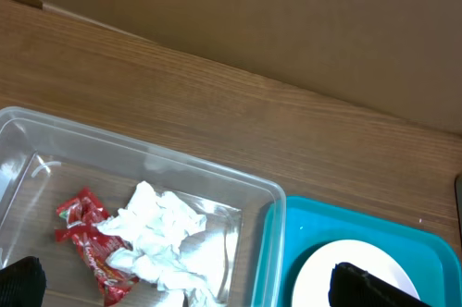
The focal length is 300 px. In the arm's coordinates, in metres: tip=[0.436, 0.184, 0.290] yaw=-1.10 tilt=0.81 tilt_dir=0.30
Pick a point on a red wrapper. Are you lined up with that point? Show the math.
Red wrapper: at (82, 212)
Going straight down, the gripper lands at: (143, 272)
Error right in the picture ≈ -0.074 m
Error up in the picture ≈ 0.067 m
Picture right, in the arm's axes = (cos(yaw), sin(yaw)) = (cos(-1.10), sin(-1.10)) = (0.454, -0.891)
Picture up, in the arm's axes = (-sin(yaw), cos(yaw)) = (0.891, 0.454)
Move = error right × picture right + error up × picture up = -0.074 × (0.454, -0.891) + 0.067 × (0.891, 0.454) = (0.026, 0.096) m
Target = tip + move = (0.436, 0.184) + (0.026, 0.096) = (0.462, 0.280) m
Distance to move = √(0.026² + 0.096²) = 0.099 m
Lined up (within 0.02 m)? 0.099 ≥ 0.02, so no
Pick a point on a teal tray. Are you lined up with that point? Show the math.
Teal tray: at (321, 223)
Going straight down, the gripper lands at: (143, 272)
Error right in the picture ≈ 0.254 m
Error up in the picture ≈ 0.071 m
Picture right, in the arm's axes = (cos(yaw), sin(yaw)) = (cos(-1.10), sin(-1.10)) = (0.454, -0.891)
Picture up, in the arm's axes = (-sin(yaw), cos(yaw)) = (0.891, 0.454)
Move = error right × picture right + error up × picture up = 0.254 × (0.454, -0.891) + 0.071 × (0.891, 0.454) = (0.179, -0.194) m
Target = tip + move = (0.436, 0.184) + (0.179, -0.194) = (0.615, -0.010) m
Distance to move = √(0.179² + (-0.194)²) = 0.264 m
Lined up (within 0.02 m)? 0.264 ≥ 0.02, so no
